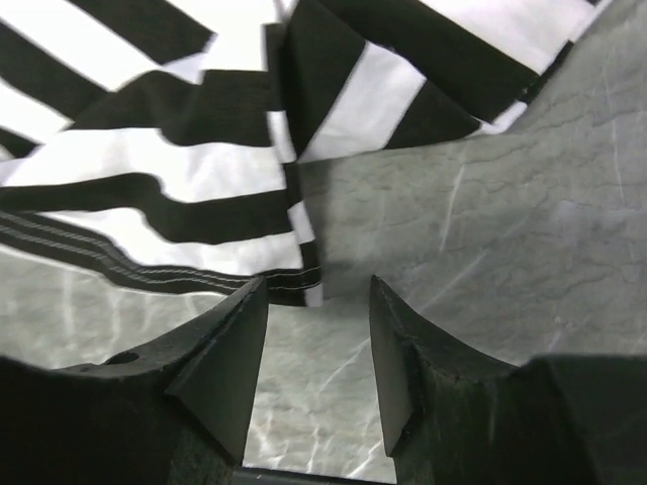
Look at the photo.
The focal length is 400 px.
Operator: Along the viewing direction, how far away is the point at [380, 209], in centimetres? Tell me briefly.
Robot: The point at [380, 209] sits about 13.9 cm away.
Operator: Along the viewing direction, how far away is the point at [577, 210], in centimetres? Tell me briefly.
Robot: The point at [577, 210] sits about 12.3 cm away.
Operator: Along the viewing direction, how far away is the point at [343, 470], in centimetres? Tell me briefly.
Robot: The point at [343, 470] sits about 19.3 cm away.
